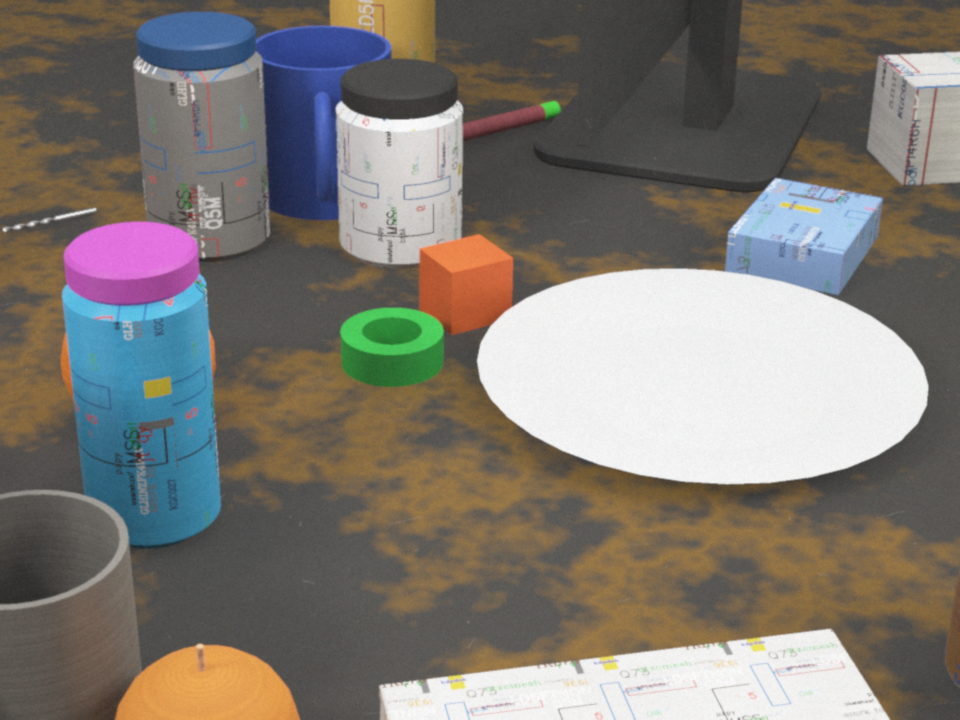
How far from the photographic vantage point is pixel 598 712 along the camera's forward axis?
24.10 inches

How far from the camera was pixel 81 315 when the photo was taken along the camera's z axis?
28.17 inches

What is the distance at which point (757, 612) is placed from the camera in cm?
73.6

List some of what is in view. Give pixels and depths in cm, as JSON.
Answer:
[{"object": "box", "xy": [804, 235], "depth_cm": 101.5}, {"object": "jar", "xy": [398, 160], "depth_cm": 99.2}]

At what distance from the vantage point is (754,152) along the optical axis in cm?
117.9

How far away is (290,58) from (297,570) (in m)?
0.467

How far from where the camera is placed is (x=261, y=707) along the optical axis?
59.6 centimetres

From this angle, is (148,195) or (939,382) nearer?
(939,382)

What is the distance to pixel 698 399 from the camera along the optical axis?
0.889 metres

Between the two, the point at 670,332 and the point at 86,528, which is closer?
the point at 86,528

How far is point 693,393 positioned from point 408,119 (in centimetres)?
23.5

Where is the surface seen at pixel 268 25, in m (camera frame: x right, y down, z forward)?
(-0.177, -0.280, 1.446)

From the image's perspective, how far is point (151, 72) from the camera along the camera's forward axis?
984mm

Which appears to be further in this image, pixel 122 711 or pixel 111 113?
pixel 111 113

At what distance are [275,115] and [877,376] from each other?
407 millimetres

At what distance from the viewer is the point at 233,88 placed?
0.987 m

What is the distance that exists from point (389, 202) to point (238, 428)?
200 mm

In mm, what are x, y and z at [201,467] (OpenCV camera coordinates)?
(-123, 47, 761)
